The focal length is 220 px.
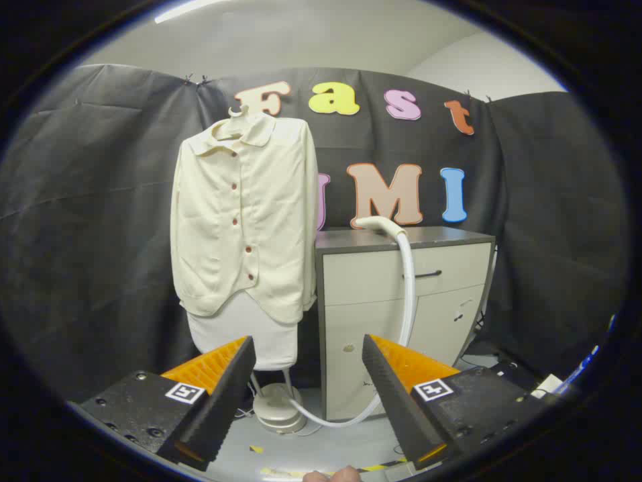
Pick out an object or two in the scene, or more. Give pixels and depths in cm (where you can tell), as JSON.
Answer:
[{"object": "hanger", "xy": [240, 117]}, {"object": "cream button-front shirt", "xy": [243, 221], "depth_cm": 50.6}, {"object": "white hose", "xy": [407, 280]}, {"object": "white panel", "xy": [273, 342], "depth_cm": 48.7}]

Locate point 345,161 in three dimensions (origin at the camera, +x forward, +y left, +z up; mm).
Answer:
(841, -103, 373)

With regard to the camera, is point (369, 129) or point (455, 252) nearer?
point (455, 252)

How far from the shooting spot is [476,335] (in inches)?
43.96

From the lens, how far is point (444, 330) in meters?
0.544

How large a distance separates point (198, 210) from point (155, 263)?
0.303 meters

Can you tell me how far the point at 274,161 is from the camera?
19.70 inches

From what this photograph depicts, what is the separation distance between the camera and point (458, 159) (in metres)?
0.864

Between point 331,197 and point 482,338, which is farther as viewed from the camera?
point 482,338

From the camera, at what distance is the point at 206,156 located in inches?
19.38

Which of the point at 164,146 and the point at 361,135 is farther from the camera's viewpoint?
the point at 361,135

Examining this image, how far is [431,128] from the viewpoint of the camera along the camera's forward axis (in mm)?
830

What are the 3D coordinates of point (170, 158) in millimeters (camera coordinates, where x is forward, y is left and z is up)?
(616, 552, 358)

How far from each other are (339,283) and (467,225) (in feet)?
2.777

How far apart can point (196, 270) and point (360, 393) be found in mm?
693

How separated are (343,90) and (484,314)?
1.693 m

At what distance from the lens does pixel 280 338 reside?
0.489 meters

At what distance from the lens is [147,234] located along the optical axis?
562 millimetres
